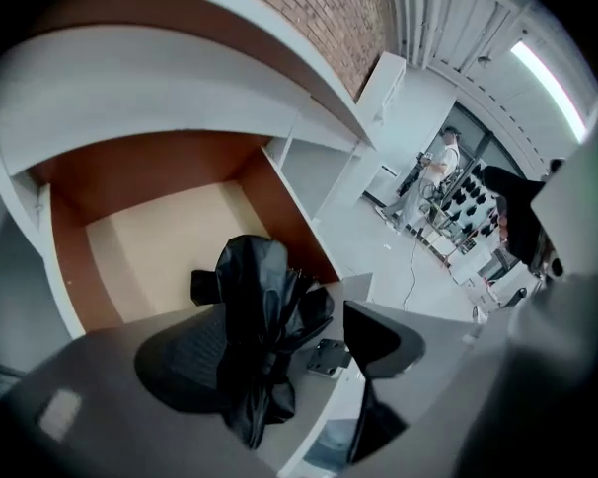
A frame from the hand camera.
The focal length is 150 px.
1. Depth of the point at (230, 148) from the viewer?
(A) 9.3cm
(B) 18.5cm
B
2. Depth of the point at (355, 247) from the viewer?
(A) 138.4cm
(B) 212.9cm
(C) 327.3cm
(D) 90.0cm
A
3. Depth of the point at (392, 171) from the viewer?
(A) 177.5cm
(B) 249.3cm
A
4. Depth of the point at (216, 244) from the viewer?
(A) 21.3cm
(B) 4.6cm
(C) 9.9cm
A
5. Depth of the point at (276, 99) from the viewer?
(A) 13.3cm
(B) 28.2cm
A
